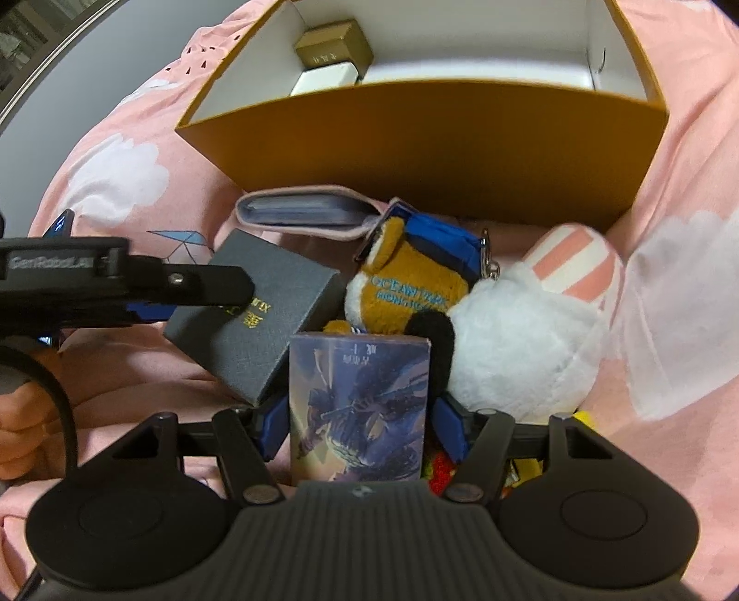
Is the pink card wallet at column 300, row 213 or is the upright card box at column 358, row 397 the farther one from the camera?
My answer is the pink card wallet.
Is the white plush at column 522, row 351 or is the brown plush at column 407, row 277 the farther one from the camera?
My answer is the brown plush.
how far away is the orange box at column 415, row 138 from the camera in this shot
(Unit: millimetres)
That's 159 millimetres.
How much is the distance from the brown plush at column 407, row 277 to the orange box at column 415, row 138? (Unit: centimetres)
Best guess: 7.3 centimetres.
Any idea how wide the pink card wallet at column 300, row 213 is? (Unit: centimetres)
Around 2.4 centimetres, I'd say.
